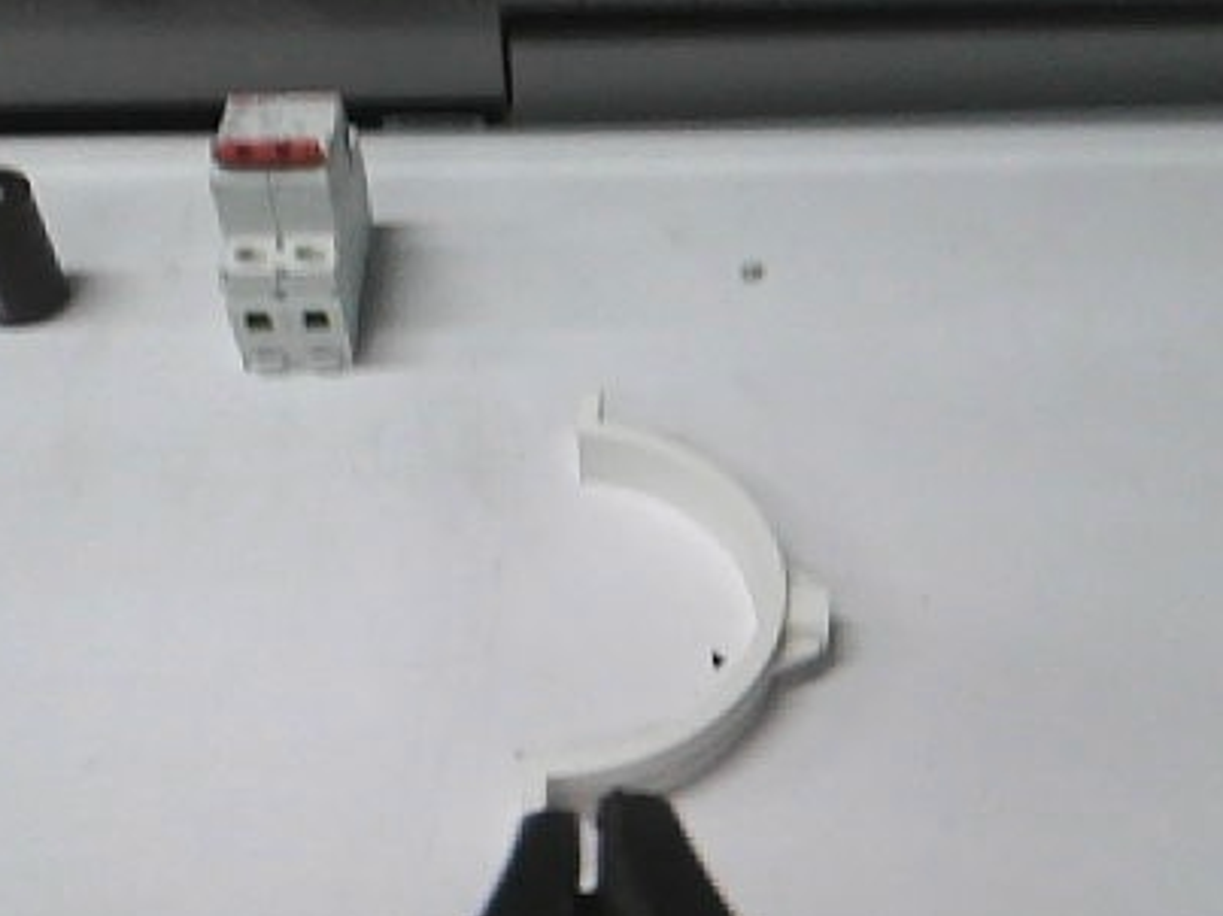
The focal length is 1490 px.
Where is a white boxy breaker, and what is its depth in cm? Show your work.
Position in the image: (289, 189)
Opposite edges: (291, 95), (291, 368)
Span in pixels = 368 - 95 = 273 px
Physical span ≈ 8.3 cm
Distance = focal length * physical span / span in pixels = 1490 * 8.3 / 273 = 45.3 cm
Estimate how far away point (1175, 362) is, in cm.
47.2
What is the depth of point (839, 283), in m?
0.503
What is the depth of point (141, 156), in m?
0.561
